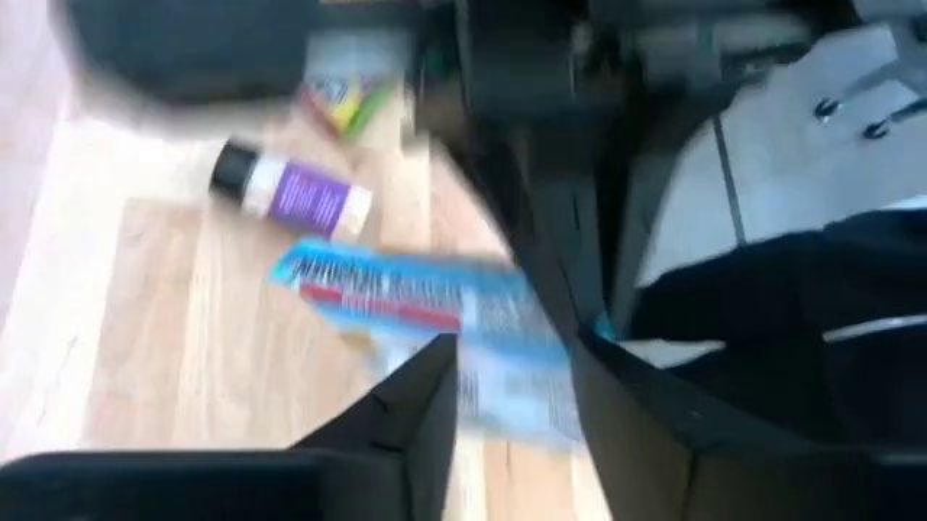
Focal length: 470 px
would the purple-labelled bottle at (284, 190) be more than 100 millimetres across
Write 1 for yes and 0 for no. -> 0
Along its longest axis, how long is the purple-labelled bottle at (284, 190)? Report lengths in mm. Number only. -> 111
How far away does the purple-labelled bottle at (284, 190) sit from the point where this was shot? Report lengths in mm. Number only. -> 342
